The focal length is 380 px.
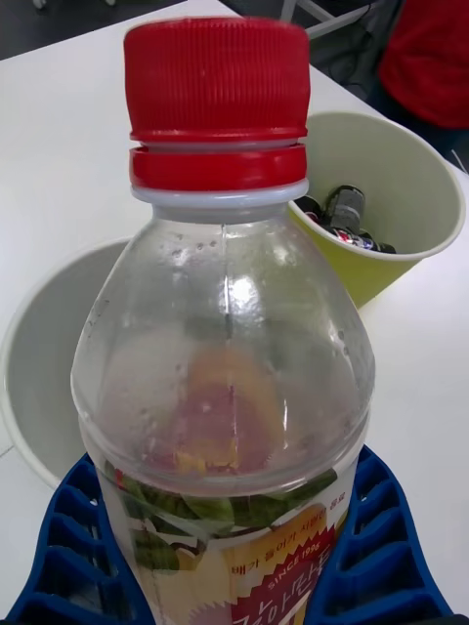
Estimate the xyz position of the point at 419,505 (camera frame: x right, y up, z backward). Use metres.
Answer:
(0.226, -0.231, -0.461)

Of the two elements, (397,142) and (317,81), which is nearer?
(397,142)

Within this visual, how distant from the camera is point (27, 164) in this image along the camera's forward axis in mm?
594

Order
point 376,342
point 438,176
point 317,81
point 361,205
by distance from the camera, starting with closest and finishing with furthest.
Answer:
point 438,176 < point 361,205 < point 376,342 < point 317,81

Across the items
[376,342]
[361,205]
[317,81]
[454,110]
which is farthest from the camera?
[454,110]

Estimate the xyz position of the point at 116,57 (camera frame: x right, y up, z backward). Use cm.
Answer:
(-23.1, 51.2, -75.5)

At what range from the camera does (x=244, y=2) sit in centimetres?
249.1

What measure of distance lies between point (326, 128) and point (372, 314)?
0.276m

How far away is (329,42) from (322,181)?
8.436 ft

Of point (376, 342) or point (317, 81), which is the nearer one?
point (376, 342)

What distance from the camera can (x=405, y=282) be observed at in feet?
2.015

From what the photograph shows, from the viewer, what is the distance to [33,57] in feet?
2.350

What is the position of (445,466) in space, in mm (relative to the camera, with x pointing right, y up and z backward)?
(271, -195, -488)

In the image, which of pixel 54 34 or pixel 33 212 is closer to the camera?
pixel 33 212

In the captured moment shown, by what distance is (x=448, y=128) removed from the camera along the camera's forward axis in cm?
99.9

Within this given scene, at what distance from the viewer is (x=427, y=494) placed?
468mm

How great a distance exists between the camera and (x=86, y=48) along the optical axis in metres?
0.754

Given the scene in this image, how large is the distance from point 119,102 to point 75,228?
29.9cm

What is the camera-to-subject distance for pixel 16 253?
52.2 cm

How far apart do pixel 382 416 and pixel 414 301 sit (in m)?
0.203

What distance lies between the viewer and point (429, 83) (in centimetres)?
95.9

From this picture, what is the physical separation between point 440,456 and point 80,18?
2.673 meters

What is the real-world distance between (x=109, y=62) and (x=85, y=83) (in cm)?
8.5
